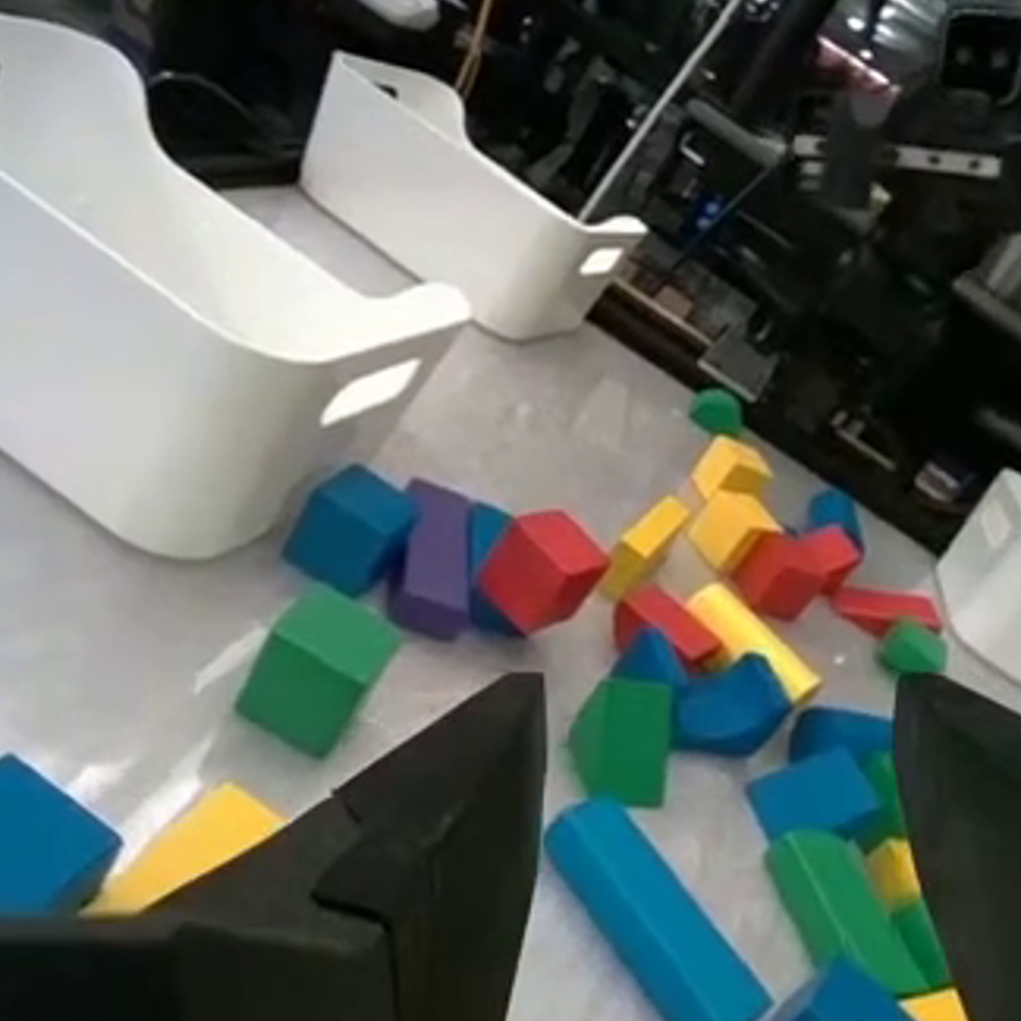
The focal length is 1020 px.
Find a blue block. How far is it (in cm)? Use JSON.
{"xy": [689, 969], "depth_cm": 27.8}
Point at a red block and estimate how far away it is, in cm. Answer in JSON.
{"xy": [548, 563], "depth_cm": 35.2}
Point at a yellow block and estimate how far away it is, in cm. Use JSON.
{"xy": [227, 821], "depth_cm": 23.7}
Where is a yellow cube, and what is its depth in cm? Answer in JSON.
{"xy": [645, 545], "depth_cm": 43.6}
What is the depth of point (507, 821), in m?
0.084
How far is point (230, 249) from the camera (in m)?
0.409
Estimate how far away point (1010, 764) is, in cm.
8.1
